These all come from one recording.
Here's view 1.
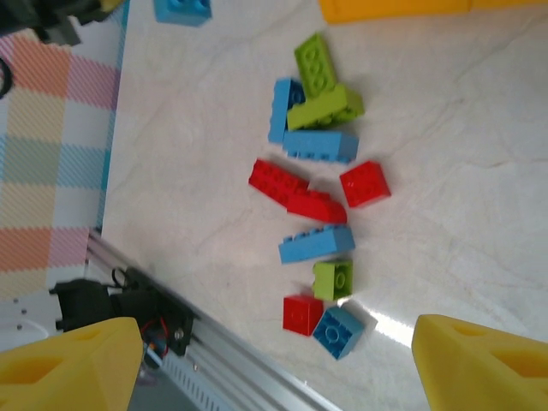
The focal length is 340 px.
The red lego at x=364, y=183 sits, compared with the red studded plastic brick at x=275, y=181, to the right in the photo.
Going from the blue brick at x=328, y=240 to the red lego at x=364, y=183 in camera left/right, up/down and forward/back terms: 2.9 cm right, 4.8 cm up and 0.7 cm back.
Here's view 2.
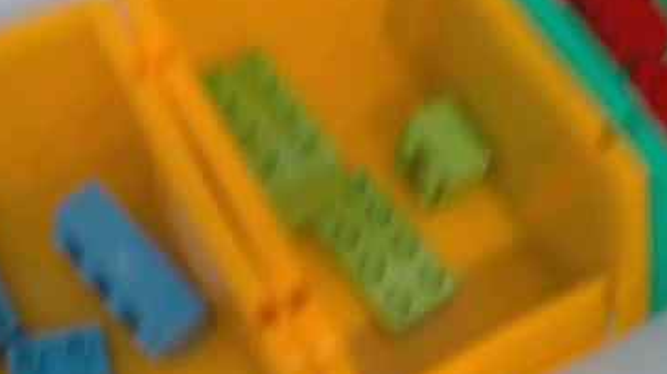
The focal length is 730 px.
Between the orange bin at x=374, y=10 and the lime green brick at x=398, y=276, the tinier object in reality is the lime green brick.
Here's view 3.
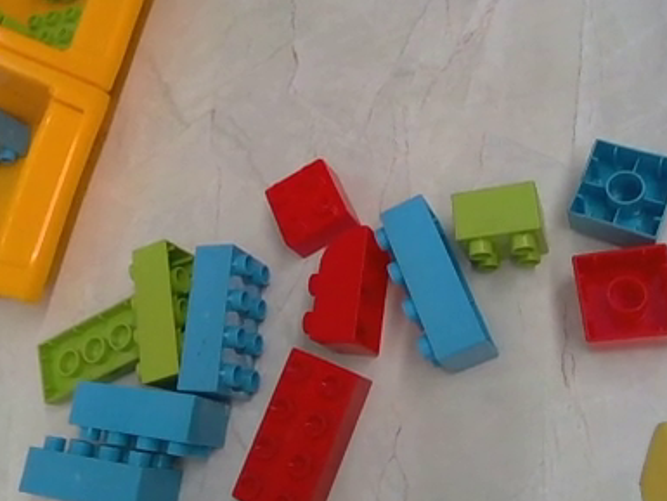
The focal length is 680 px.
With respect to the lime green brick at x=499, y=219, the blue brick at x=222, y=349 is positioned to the left in the frame.
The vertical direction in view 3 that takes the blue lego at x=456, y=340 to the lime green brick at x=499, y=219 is up.
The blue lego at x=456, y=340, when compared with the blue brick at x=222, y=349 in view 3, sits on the right.
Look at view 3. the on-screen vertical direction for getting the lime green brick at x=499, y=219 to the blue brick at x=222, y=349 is down
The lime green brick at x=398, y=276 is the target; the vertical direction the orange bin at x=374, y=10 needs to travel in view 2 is down.
